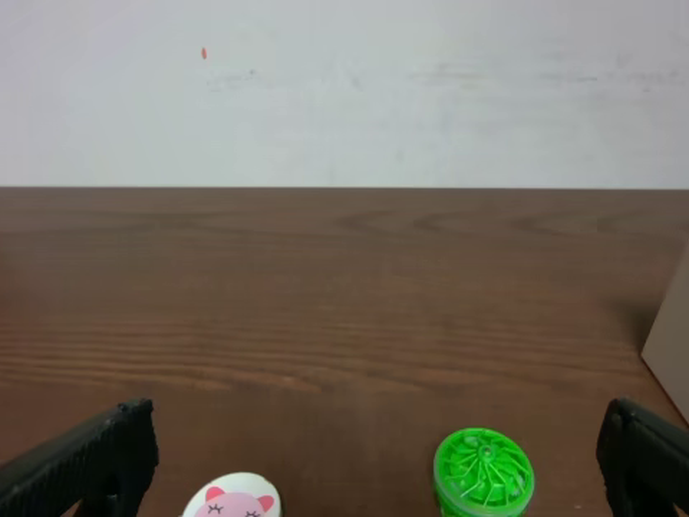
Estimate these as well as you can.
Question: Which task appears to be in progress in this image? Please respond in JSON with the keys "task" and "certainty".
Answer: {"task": "positioning an open gripper near small objects on a table, possibly to pick one up", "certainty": "low"}

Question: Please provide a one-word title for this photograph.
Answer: Tabletop

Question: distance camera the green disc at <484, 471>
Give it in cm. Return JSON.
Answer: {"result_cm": 23.4}

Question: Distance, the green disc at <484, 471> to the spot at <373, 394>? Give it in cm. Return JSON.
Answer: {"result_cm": 9.8}

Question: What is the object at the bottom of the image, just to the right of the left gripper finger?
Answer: A round white item with a pig face

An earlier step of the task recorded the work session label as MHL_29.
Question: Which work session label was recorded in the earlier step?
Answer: The work session label recorded in the earlier step was MHL_29.

